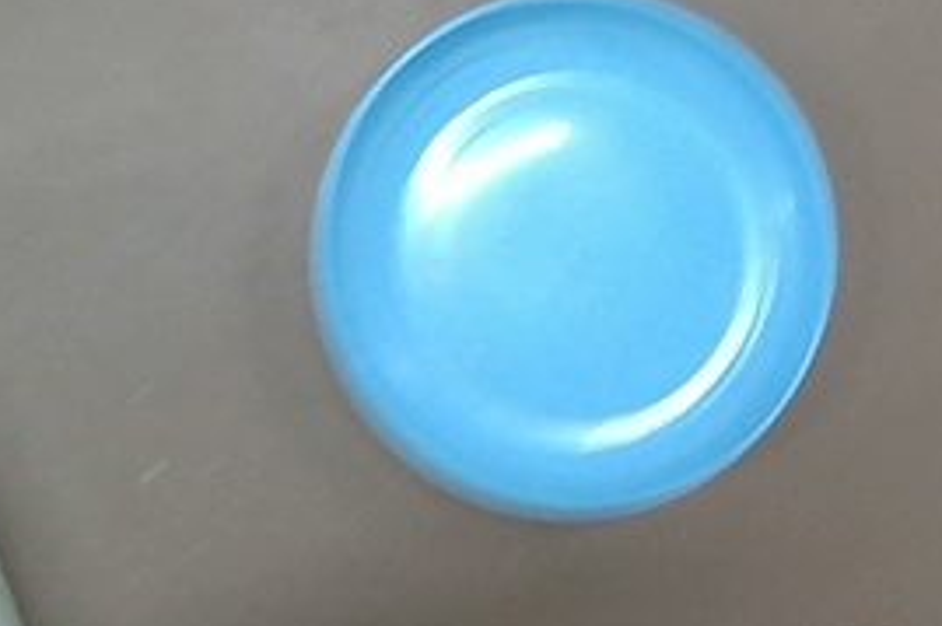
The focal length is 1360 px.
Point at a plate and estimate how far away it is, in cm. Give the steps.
Pixel: (576, 215)
Opposite edges: (386, 442), (763, 66)
Size in pixels = √((763 − 386)² + (442 − 66)²) = 532 px
Real size ≈ 20.5 cm
Distance = focal length × real size / size in pixels = 1360 × 20.5 / 532 = 52.4 cm
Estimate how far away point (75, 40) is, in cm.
52.3
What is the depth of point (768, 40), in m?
0.559
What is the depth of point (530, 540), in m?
0.528
